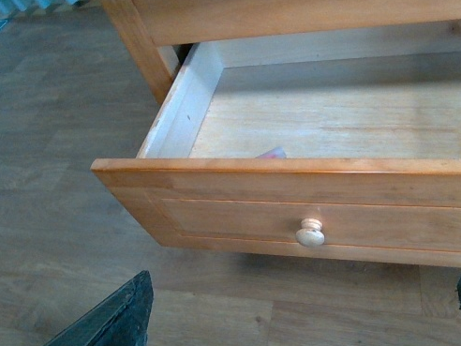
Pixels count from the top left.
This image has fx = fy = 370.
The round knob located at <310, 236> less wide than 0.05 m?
yep
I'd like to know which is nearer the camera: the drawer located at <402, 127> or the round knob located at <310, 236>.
round knob
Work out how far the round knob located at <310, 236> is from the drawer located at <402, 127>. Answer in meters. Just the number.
0.194
